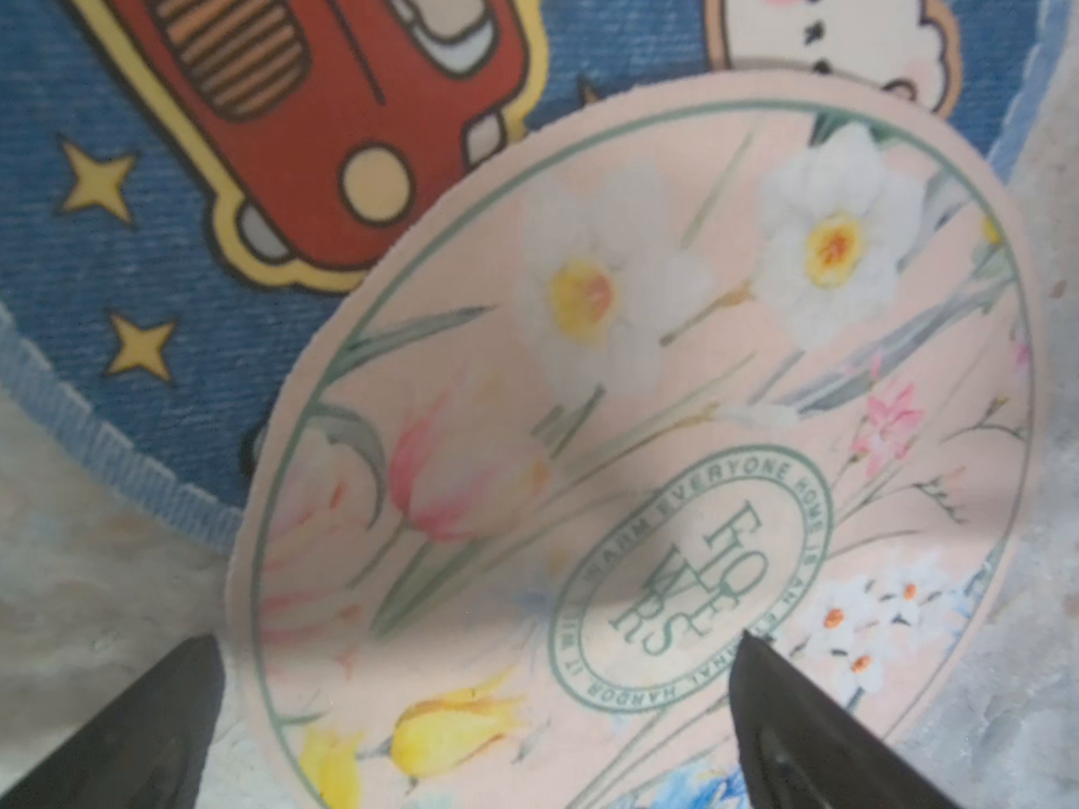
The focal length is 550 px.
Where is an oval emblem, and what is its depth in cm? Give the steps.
Pixel: (702, 570)
Edges: (567, 689), (817, 470)
Size in the image = √((817 − 567)² + (689 − 470)²) = 332 px
Physical size ≈ 6.8 cm
Distance from the camera = focal length × physical size ÷ size in the image = 550 × 6.8 ÷ 332 = 11.3 cm
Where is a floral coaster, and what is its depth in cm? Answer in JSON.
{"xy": [658, 414], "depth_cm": 10.0}
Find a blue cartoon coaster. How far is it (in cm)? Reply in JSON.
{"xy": [159, 65], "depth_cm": 6.8}
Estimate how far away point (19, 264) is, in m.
0.071
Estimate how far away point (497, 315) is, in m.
0.087
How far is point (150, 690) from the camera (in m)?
0.077
